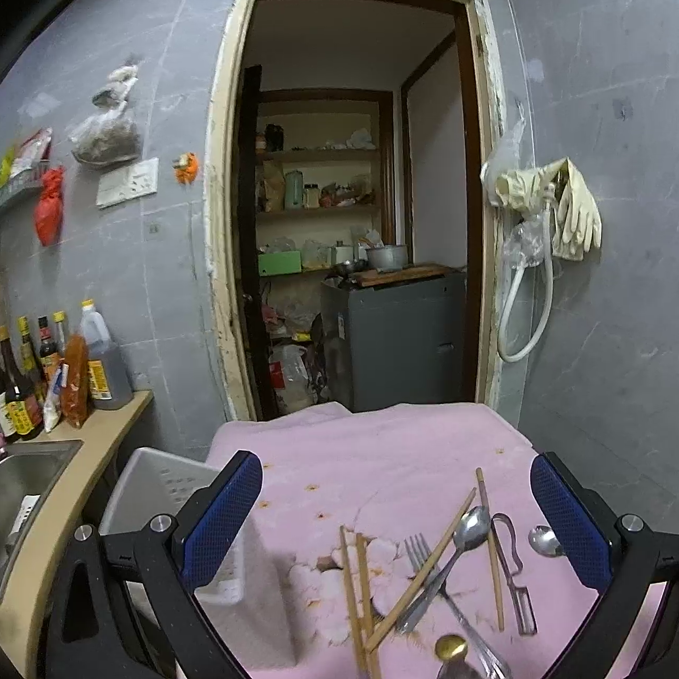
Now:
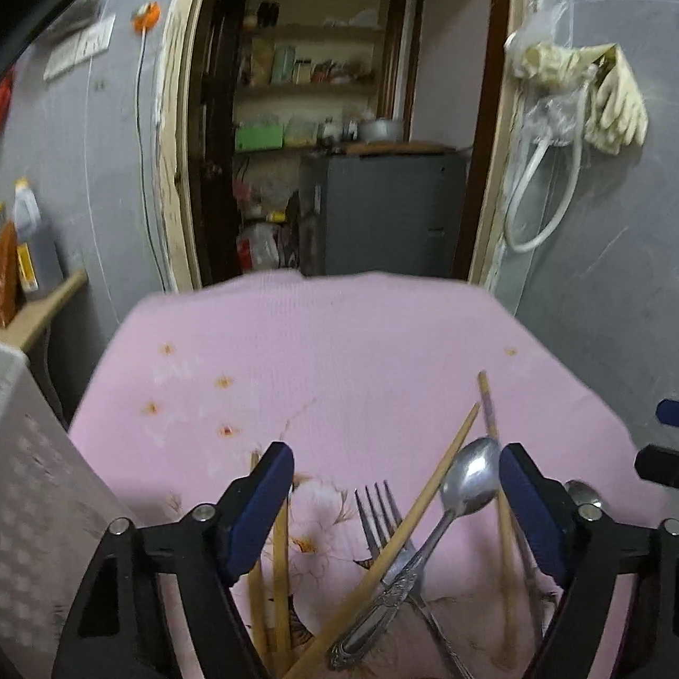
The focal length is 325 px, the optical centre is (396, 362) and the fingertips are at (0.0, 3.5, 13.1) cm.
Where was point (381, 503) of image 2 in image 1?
[419, 546]
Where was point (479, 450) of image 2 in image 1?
[474, 514]
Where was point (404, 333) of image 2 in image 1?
[426, 448]
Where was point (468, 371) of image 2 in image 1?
[469, 468]
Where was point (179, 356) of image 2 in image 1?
[276, 470]
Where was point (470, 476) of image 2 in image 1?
[469, 528]
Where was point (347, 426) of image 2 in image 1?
[396, 507]
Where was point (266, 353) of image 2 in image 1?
[337, 468]
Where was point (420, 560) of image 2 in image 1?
[444, 575]
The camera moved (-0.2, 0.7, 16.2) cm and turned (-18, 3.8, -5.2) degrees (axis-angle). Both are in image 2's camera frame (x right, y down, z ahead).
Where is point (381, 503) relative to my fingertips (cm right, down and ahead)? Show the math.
Match in image 1: (419, 546)
Lens distortion: too large to triangulate
Depth by eye ≈ 18.2 cm
Right of the camera ≈ -0.9 cm
Down from the camera ≈ 8.5 cm
From the fingertips = (right, down, depth) - fingertips = (-0.9, 8.5, 18.2) - (0.0, 3.5, 13.1) = (-0.9, 5.0, 5.1) cm
Would the fingertips close on that exact spot? no
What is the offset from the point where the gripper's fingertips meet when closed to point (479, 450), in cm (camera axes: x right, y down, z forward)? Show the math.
Match in image 1: (474, 514)
Lens distortion: too large to triangulate
Depth by eye ≈ 19.7 cm
Right of the camera ≈ 5.3 cm
Down from the camera ≈ 5.7 cm
From the fingertips = (right, down, depth) - fingertips = (5.3, 5.7, 19.7) - (0.0, 3.5, 13.1) = (5.3, 2.2, 6.6) cm
Would the fingertips close on that exact spot? no
